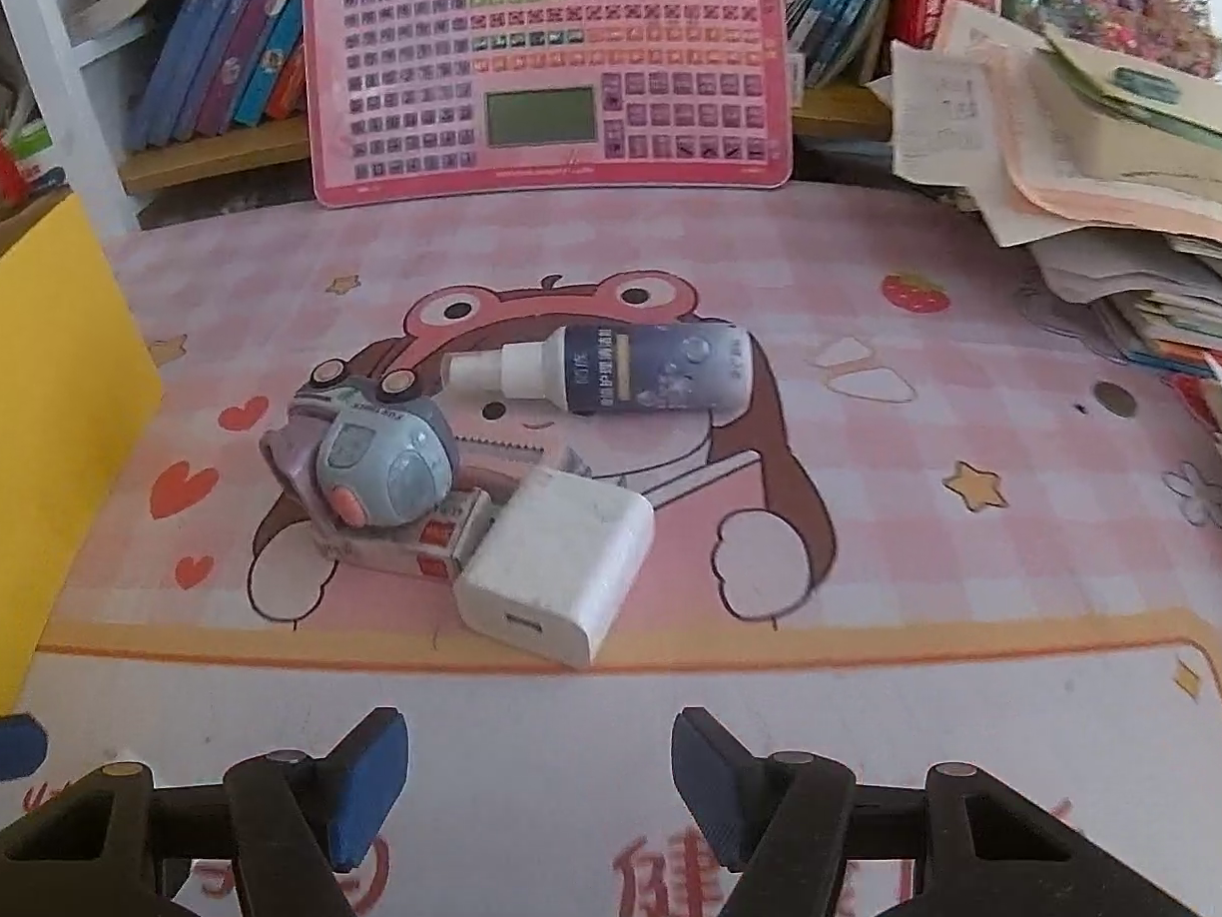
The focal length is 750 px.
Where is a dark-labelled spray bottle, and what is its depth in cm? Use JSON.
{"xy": [631, 372], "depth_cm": 26.5}
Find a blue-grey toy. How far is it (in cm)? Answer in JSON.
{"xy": [381, 466], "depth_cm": 21.4}
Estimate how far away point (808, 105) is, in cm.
41.5
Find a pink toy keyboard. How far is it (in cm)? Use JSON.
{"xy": [551, 42], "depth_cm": 38.8}
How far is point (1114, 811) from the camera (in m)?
0.160
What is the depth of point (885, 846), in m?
0.081
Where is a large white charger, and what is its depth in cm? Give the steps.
Pixel: (556, 566)
Endpoints: (511, 647), (595, 481)
Size in the image = √((595 - 511)² + (647 - 481)²) = 186 px
True size ≈ 5.6 cm
Distance from the camera = focal length × true size / size in the image = 750 × 5.6 / 186 = 22.6 cm
